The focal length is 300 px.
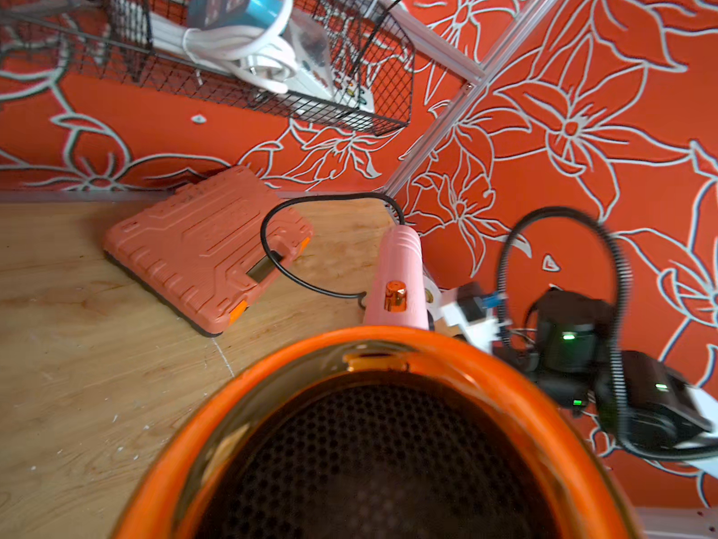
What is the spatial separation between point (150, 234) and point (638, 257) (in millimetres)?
862

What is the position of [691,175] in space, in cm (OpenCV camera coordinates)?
(60.5, -16.0, 50.7)

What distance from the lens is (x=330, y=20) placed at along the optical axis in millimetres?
421

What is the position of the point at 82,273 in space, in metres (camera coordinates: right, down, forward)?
(-0.355, 0.004, 0.415)

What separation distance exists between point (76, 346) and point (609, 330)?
1.911 feet

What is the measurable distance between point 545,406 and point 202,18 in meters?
0.40

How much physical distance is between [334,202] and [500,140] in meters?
0.44

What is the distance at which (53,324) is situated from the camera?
37.5 cm

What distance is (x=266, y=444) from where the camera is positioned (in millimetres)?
68

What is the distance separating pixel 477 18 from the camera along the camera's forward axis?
1.880ft

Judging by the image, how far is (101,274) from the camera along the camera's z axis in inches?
16.75

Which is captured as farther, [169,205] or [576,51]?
[576,51]

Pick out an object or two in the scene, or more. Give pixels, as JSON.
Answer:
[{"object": "black cord", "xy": [298, 281]}]

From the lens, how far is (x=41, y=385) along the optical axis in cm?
34.6

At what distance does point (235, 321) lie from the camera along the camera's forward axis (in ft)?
1.60

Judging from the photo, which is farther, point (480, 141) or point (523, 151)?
point (480, 141)

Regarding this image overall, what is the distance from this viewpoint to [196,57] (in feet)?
0.91
